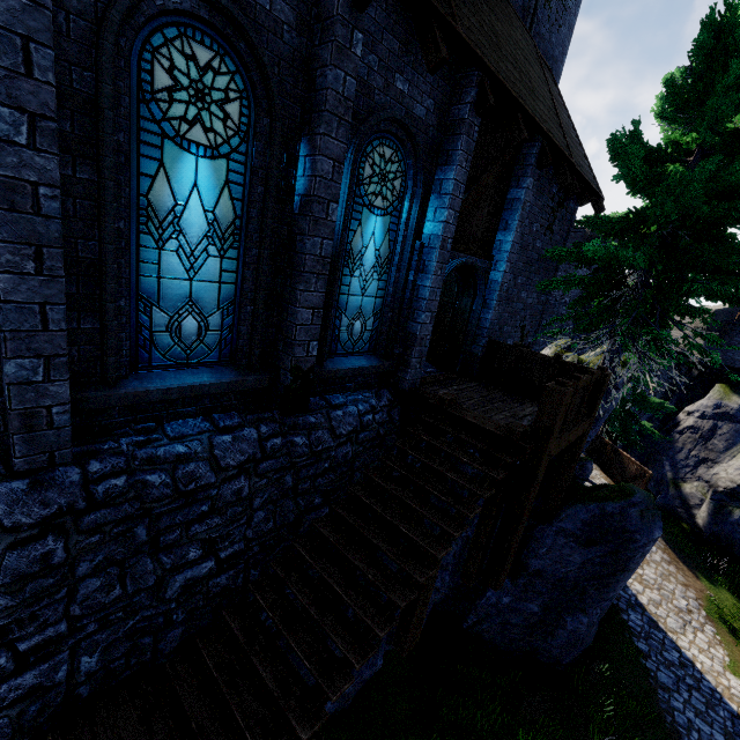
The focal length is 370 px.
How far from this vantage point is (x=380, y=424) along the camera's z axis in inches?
292

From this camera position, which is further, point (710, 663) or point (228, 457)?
point (710, 663)

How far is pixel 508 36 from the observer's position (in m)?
8.01

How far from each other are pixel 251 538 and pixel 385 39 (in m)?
7.51

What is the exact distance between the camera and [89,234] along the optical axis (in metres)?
3.64

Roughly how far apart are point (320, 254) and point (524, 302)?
8.81 m

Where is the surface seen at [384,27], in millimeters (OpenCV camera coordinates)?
(203, -4814, 5195)

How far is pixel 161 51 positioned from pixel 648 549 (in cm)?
1296

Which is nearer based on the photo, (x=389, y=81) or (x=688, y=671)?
(x=389, y=81)

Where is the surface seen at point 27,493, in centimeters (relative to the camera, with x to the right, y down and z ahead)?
(-327, 117, 353)

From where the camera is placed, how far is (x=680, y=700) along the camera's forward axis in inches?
427

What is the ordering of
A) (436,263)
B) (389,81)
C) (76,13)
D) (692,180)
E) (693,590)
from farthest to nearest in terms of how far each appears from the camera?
(693,590)
(692,180)
(436,263)
(389,81)
(76,13)

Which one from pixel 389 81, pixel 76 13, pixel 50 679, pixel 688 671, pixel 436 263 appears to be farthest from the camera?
pixel 688 671

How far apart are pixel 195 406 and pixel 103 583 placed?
2.18 meters

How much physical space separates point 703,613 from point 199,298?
20130mm

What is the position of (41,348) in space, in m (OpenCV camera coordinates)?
(-2.95, -0.19, 3.31)

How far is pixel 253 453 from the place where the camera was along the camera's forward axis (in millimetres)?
5246

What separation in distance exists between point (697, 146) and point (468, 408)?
386 inches

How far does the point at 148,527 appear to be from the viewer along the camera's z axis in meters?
4.39

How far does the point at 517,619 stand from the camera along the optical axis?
983 cm

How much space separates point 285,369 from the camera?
18.2 ft

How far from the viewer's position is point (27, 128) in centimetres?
283

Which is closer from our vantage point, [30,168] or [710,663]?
[30,168]
